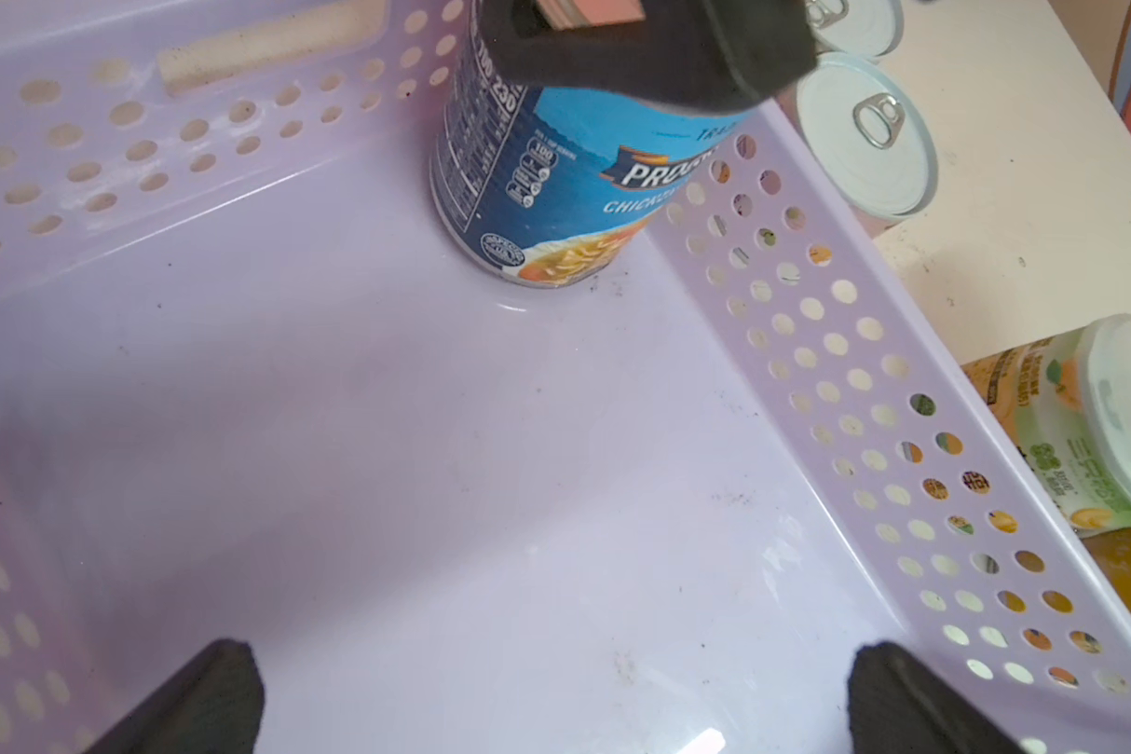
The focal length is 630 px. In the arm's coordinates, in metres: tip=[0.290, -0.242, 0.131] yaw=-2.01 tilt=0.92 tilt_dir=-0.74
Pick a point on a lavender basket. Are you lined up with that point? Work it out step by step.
Lavender basket: at (104, 386)
Spot straight below the gripper: (420, 640)
Offset right in the image ≈ -0.100 m
Offset up in the image ≈ 0.068 m
Image right, in the arm's axes = (cos(yaw), sin(yaw)) = (cos(-2.01), sin(-2.01)) = (-0.425, -0.905)
Image up, in the arm's axes = (-sin(yaw), cos(yaw)) = (0.905, -0.425)
Move = offset right × image right + offset up × image up = -0.100 × (-0.425, -0.905) + 0.068 × (0.905, -0.425) = (0.104, 0.062) m
New position = tip + move = (0.290, -0.242) + (0.104, 0.062) = (0.394, -0.180) m
Distance to move = √(0.104² + 0.062²) = 0.121 m
Lined up (within 0.02 m)? 0.121 ≥ 0.02, so no
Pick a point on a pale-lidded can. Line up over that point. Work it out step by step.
Pale-lidded can: at (558, 168)
Spot straight below the gripper: (420, 640)
Offset right in the image ≈ 0.016 m
Offset up in the image ≈ 0.116 m
Image right, in the arm's axes = (cos(yaw), sin(yaw)) = (cos(-2.01), sin(-2.01)) = (-0.425, -0.905)
Image up, in the arm's axes = (-sin(yaw), cos(yaw)) = (0.905, -0.425)
Move = offset right × image right + offset up × image up = 0.016 × (-0.425, -0.905) + 0.116 × (0.905, -0.425) = (0.098, -0.064) m
New position = tip + move = (0.290, -0.242) + (0.098, -0.064) = (0.388, -0.306) m
Distance to move = √(0.098² + (-0.064)²) = 0.117 m
Lined up to begin with (within 0.02 m)? 0.117 ≥ 0.02, so no
